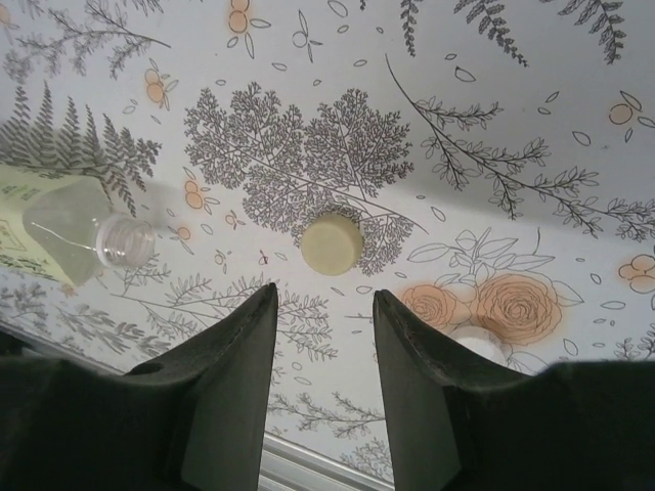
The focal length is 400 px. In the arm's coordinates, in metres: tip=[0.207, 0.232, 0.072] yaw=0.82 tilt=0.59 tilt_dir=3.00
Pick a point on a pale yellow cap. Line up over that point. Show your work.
Pale yellow cap: at (332, 244)
Where the gripper would land: (370, 238)
Offset right in the picture ≈ -0.016 m
Offset up in the picture ≈ -0.001 m
Picture right, in the arm's axes = (cos(yaw), sin(yaw)) = (cos(0.82), sin(0.82)) = (0.682, 0.731)
Picture up, in the arm's axes = (-sin(yaw), cos(yaw)) = (-0.731, 0.682)
Move = offset right · picture right + offset up · picture up = -0.016 · (0.682, 0.731) + (-0.001) · (-0.731, 0.682) = (-0.010, -0.012) m
Goal = tip + move = (0.207, 0.232) + (-0.010, -0.012) = (0.197, 0.220) m
Length of the move = √((-0.010)² + (-0.012)²) = 0.016 m
Lined up before moving (within 0.02 m)? 0.016 < 0.02, so yes
